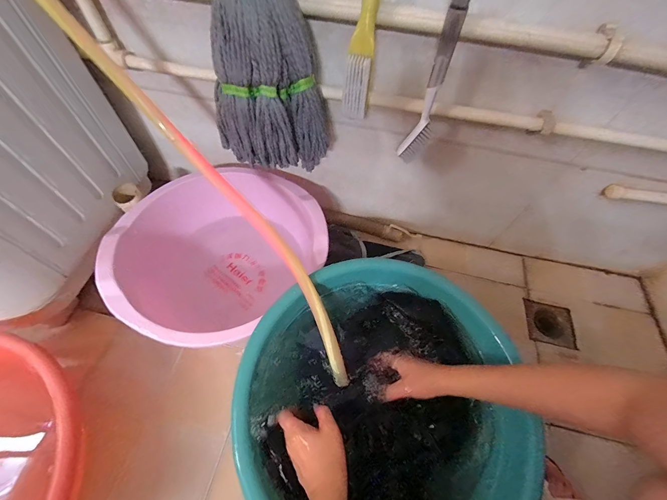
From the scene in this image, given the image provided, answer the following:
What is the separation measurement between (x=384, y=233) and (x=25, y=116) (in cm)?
69.9

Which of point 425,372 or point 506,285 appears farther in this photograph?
point 506,285

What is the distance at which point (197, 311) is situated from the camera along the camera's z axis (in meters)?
0.598

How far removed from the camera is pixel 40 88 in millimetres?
431

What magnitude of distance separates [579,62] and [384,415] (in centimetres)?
57.3

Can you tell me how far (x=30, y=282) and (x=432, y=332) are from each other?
684 millimetres

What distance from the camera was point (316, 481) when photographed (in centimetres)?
33.6

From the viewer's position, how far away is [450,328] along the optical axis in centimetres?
50.6

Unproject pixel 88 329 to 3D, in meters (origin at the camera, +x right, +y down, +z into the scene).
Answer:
(-0.542, 0.176, 0.628)

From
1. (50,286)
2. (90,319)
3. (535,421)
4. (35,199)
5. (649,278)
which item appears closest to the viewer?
(535,421)

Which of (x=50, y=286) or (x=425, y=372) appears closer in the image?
(x=425, y=372)

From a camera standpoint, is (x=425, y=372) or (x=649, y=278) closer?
(x=425, y=372)

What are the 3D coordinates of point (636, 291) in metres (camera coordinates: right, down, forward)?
(0.787, 0.109, 0.737)

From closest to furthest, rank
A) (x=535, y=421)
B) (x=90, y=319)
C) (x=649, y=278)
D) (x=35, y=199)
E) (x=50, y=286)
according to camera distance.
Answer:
(x=535, y=421) < (x=35, y=199) < (x=50, y=286) < (x=90, y=319) < (x=649, y=278)

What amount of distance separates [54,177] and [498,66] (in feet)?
2.375

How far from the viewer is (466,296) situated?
493mm

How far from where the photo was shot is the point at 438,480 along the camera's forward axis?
392 mm

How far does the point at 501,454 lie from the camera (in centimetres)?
39.8

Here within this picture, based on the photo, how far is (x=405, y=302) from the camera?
1.721ft

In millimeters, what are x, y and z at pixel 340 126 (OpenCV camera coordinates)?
(14, -245, 563)

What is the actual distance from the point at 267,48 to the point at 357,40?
0.119m

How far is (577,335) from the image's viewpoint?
66.7 cm

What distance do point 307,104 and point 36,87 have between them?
406 millimetres
